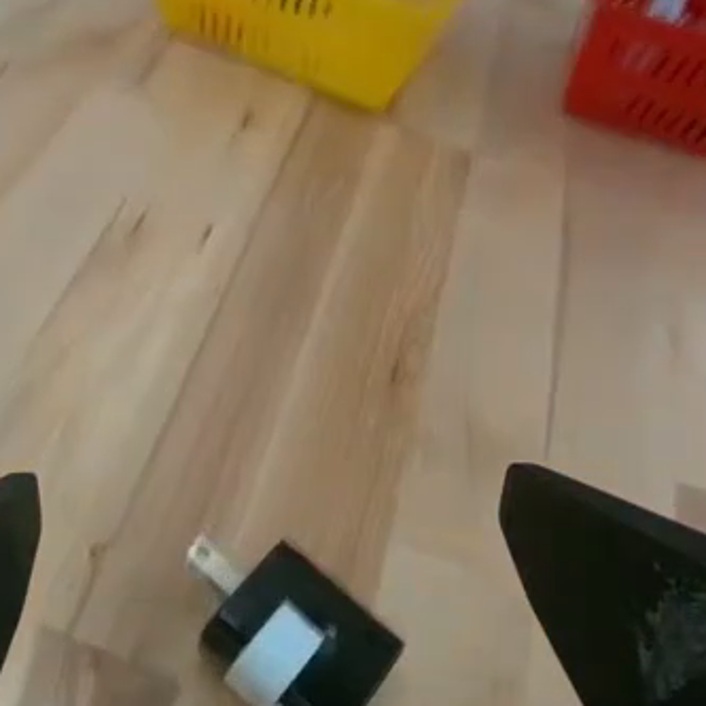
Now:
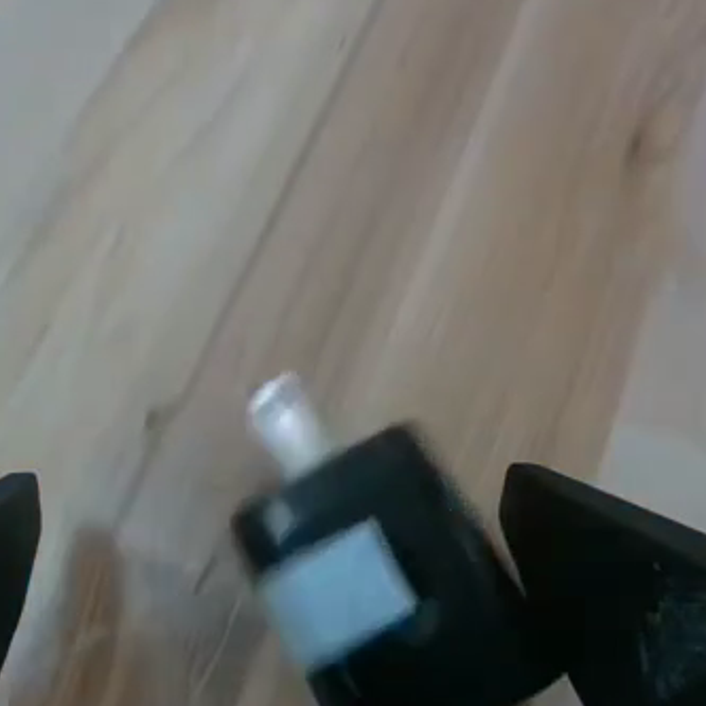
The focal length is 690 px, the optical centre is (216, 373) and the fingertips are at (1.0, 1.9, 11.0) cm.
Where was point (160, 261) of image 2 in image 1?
[96, 441]
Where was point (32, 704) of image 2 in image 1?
out of view
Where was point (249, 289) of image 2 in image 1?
[159, 459]
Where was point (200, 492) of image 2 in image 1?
[126, 603]
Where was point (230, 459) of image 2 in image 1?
[149, 578]
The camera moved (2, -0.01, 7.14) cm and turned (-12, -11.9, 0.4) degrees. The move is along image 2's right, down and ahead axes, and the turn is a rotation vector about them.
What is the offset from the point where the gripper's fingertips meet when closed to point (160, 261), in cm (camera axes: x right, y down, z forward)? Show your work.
In image 1: (96, 441)
Lens distortion: small
Corrected for the turn = (96, 441) rotated by (12, 11.9, -0.4) degrees = (241, 296)
Parallax in x = 241 − 160 = 81 px
Pixels from centre = 241 − 216 = 25 px
Depth = (focal length × move right − pixels from centre × move ahead) ÷ parallax = (690 × 2 − 25 × 7.14) ÷ 81 = (1380 − 178.5) ÷ 81 = 1201.5 ÷ 81 = 14.8 cm
Right of the camera = (x − centre x) × depth ÷ focal length = (160 − 216) × 14.8 ÷ 690 = -1.2 cm
Down from the camera = (y − centre y) × depth ÷ focal length = (261 − 373) × 14.8 ÷ 690 = -2.4 cm
Offset = (right, down, depth) − fingertips = (-1.2, -2.4, 14.8) − (1.0, 1.9, 11.0) = (-2.2, -4.3, 3.8) cm
Would closing now pinch that exact spot? no
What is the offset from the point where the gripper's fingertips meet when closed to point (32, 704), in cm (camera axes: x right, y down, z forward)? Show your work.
In image 1: out of view, so can't triangulate
Depth ≈ 11.8 cm
Right of the camera = (x − centre x) × depth ÷ focal length = (32 − 216) × 11.8 ÷ 690 = -3.1 cm
Down from the camera = (y − centre y) × depth ÷ focal length = (704 − 373) × 11.8 ÷ 690 = 5.7 cm
Offset = (right, down, depth) − fingertips = (-3.1, 5.7, 11.8) − (1.0, 1.9, 11.0) = (-4.1, 3.8, 0.8) cm
Would closing now pinch that exact spot? no
